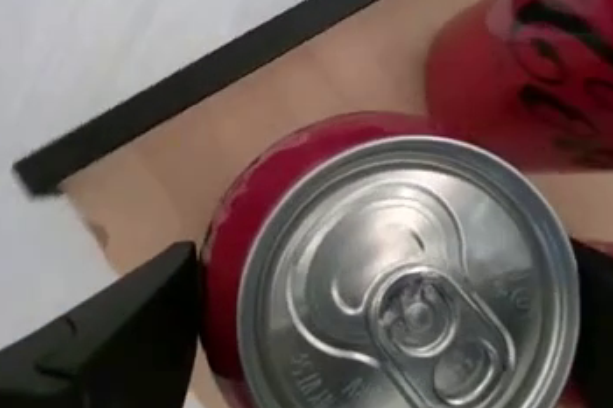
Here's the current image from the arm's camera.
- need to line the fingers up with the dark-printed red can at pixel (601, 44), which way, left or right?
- Hmm, right.
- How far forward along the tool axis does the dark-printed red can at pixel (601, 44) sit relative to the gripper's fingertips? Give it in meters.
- I'd say 0.030 m.
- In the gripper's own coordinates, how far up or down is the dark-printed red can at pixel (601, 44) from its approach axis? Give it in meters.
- It's 0.041 m up.
